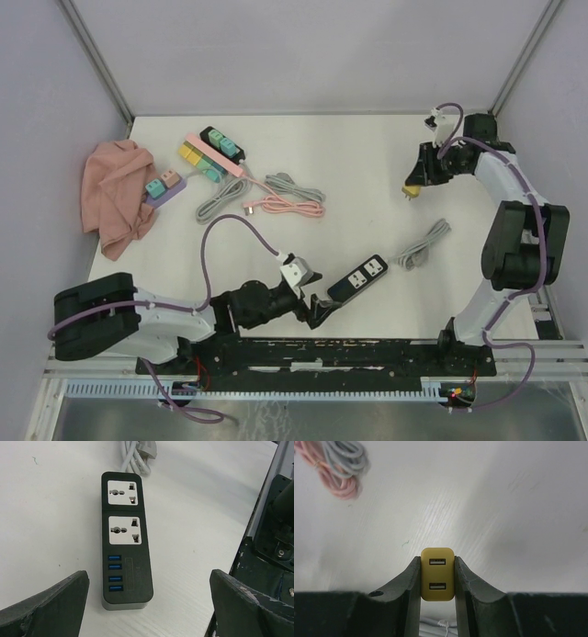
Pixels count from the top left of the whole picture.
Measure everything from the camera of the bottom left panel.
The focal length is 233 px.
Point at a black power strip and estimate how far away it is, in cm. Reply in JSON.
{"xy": [125, 542], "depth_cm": 24.1}
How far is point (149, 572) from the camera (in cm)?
23.2
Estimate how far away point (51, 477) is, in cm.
31.5
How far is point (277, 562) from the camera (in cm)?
30.9
